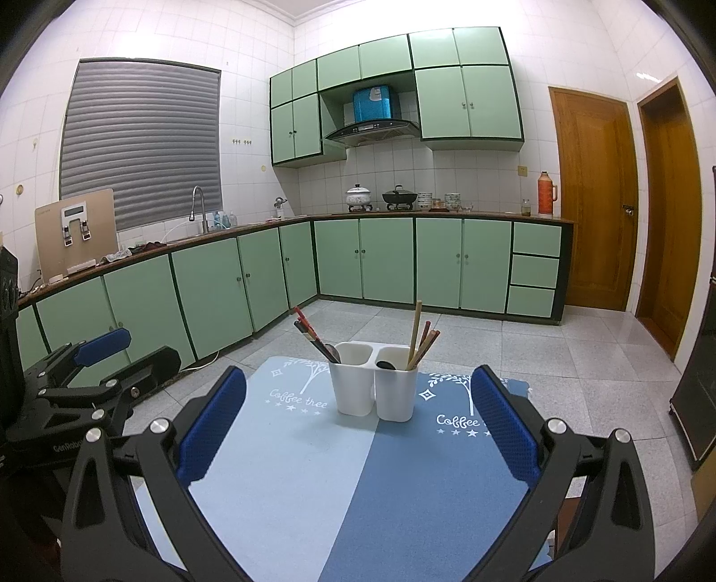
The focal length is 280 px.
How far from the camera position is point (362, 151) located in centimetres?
250.6

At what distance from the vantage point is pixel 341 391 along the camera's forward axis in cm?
45.7

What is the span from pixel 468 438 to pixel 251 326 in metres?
1.736

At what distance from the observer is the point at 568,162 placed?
5.427 feet

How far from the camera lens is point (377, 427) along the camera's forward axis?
440mm

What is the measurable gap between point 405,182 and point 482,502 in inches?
100.13

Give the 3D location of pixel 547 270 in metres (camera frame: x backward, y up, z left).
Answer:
(-1.608, 0.158, -1.343)

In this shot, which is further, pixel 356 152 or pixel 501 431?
pixel 356 152

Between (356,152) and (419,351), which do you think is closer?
(419,351)

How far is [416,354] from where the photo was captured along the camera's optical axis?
0.375m

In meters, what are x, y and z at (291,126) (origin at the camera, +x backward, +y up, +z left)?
(-2.277, 1.629, 0.661)

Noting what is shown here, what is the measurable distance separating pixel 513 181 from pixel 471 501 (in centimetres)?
241.8

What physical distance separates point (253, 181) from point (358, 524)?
2.704 metres

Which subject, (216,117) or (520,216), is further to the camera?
(216,117)

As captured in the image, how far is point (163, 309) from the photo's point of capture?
1.257m

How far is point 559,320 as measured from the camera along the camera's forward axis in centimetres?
165.8

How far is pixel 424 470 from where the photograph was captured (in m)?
0.342

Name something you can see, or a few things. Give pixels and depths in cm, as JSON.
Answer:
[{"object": "blue two-tone mat", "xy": [340, 493], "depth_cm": 31.4}, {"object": "white two-cup utensil holder", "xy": [374, 390], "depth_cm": 45.6}]
